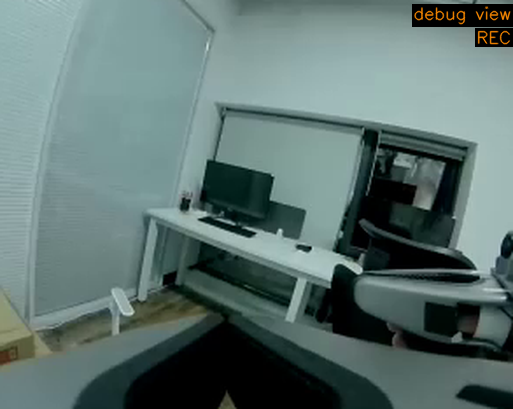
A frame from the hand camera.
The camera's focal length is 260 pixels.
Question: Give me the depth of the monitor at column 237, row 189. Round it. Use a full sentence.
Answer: The estimated depth of the monitor at column 237, row 189 from the camera is 2.1 meters.

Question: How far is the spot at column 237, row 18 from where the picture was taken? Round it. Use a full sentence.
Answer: The spot at column 237, row 18 has a depth from the camera of 2.2 meters.

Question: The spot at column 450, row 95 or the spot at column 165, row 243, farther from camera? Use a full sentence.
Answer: Of the two, the spot at column 450, row 95 and the spot at column 165, row 243, the farther is the spot at column 165, row 243.

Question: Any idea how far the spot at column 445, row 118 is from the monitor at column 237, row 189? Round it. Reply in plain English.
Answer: Straight-line distance, the spot at column 445, row 118 to the monitor at column 237, row 189: 1.7 meters.

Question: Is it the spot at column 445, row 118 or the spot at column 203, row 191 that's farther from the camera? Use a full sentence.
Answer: Of the spot at column 445, row 118 and the spot at column 203, row 191, the more distant from the viewpoint is the spot at column 203, row 191.

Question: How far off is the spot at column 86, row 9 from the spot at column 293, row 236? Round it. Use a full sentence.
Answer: A string stretched from the spot at column 293, row 236 to the spot at column 86, row 9 would measure 2.0 meters.

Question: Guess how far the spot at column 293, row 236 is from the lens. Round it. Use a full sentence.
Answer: The spot at column 293, row 236 has a depth from the camera of 2.0 meters.

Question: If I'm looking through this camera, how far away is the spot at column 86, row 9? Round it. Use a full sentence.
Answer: The z-distance from the camera to the spot at column 86, row 9 is 1.0 meters.

